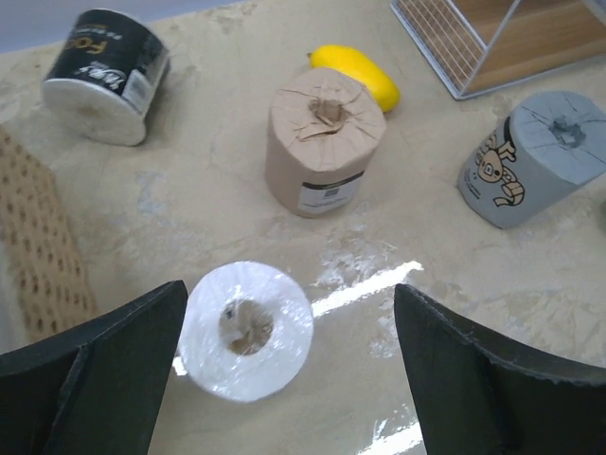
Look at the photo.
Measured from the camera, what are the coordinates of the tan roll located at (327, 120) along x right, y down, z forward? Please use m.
(0.016, -0.099, 0.334)
